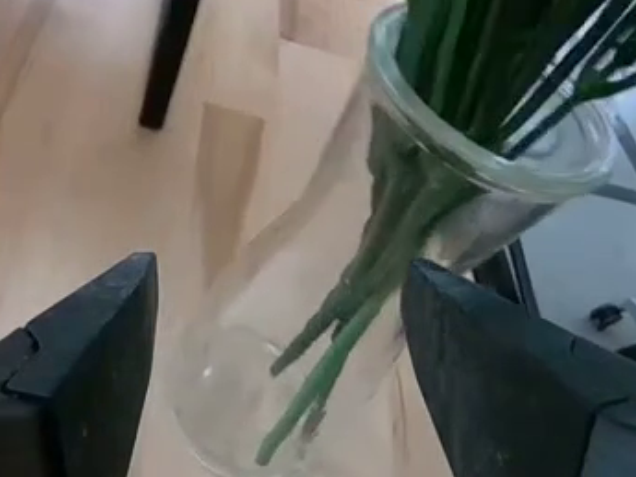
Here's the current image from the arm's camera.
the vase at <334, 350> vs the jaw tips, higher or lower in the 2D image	lower
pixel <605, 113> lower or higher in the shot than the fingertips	higher
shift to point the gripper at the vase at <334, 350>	right 16mm / down 39mm
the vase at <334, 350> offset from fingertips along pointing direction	35mm
